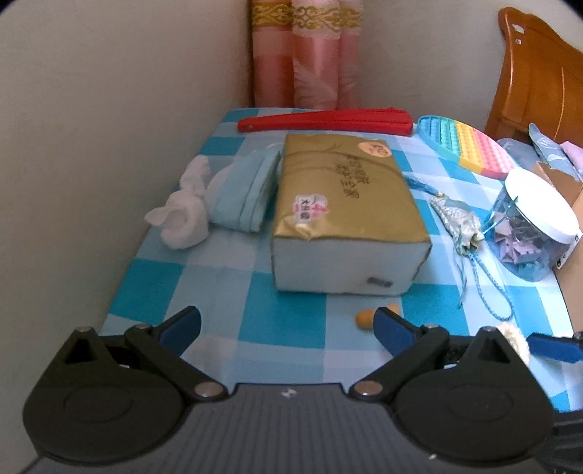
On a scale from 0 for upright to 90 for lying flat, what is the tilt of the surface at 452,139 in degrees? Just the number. 89
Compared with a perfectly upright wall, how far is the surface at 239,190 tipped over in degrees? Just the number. 70
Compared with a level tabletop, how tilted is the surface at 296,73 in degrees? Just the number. 89
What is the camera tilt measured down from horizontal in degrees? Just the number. 46
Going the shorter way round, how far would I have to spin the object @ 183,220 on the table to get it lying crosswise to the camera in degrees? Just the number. 84
